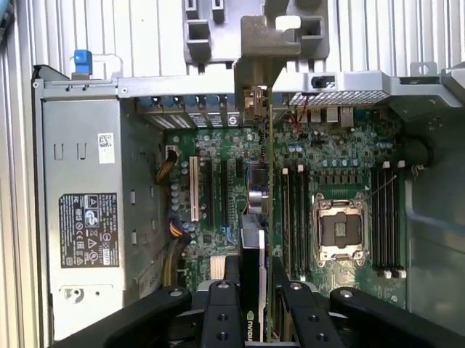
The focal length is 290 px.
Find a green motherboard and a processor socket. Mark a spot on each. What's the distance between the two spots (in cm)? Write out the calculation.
Green motherboard: at (338, 157), depth ~ 38.8 cm
Processor socket: at (341, 219), depth ~ 38.8 cm
Gap across the image ~ 8.4 cm
Depth gap = 38.8 - 38.8 = 0.0 cm
Distance = sqrt(gap across the image**2 + depth gap**2) = sqrt(8.4**2 + 0.0**2) = 8.4 cm
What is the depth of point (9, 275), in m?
0.399
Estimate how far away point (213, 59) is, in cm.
40.4
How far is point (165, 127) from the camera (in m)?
0.364
